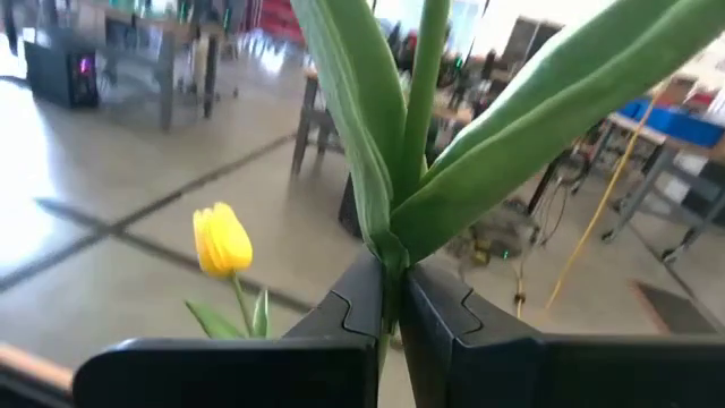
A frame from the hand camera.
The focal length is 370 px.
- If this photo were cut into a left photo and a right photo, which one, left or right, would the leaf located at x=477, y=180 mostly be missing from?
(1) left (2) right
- 1
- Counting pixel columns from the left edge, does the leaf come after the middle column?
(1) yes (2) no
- 1
